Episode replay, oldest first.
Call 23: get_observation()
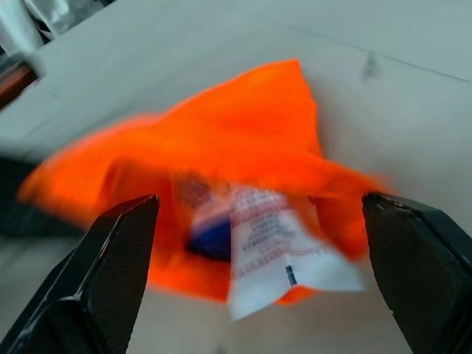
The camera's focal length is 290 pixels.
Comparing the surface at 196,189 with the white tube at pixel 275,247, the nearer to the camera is the white tube at pixel 275,247.
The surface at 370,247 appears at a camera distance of 9.2cm.
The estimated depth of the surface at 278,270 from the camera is 10.3cm.
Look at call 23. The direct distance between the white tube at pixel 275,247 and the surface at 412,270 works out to 4.9cm.
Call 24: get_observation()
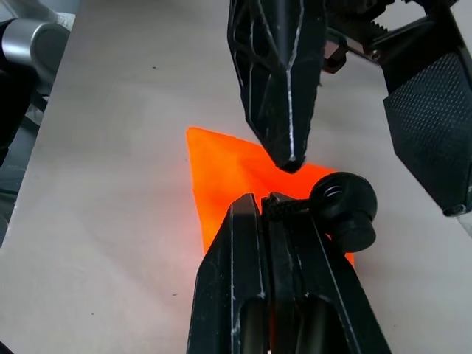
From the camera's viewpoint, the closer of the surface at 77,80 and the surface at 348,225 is the surface at 348,225.
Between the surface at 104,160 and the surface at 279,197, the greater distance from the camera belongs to the surface at 104,160.
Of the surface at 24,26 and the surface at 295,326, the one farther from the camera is the surface at 24,26.
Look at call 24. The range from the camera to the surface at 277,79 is 6.8cm.
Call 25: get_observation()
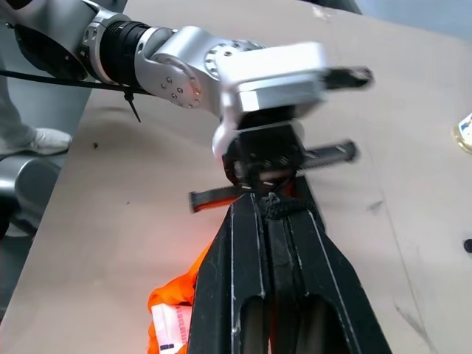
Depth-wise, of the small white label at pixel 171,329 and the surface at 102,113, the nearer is the small white label at pixel 171,329.
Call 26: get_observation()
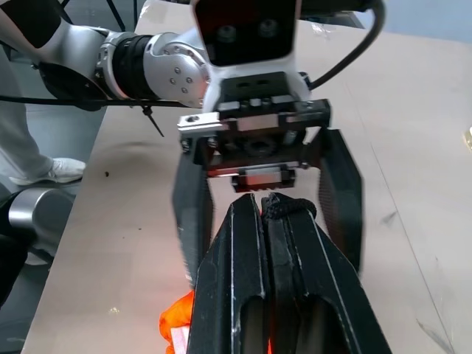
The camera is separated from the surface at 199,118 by 15.3cm.
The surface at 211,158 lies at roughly 16.2cm from the camera.
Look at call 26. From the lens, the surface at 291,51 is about 13.9cm away.
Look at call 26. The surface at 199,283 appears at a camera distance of 6.3cm.
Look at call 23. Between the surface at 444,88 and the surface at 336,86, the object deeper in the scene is the surface at 336,86.
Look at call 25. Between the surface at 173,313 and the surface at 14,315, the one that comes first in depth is the surface at 173,313.
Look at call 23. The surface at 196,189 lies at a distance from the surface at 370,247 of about 7.5cm.
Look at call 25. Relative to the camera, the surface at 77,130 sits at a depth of 33.7cm.
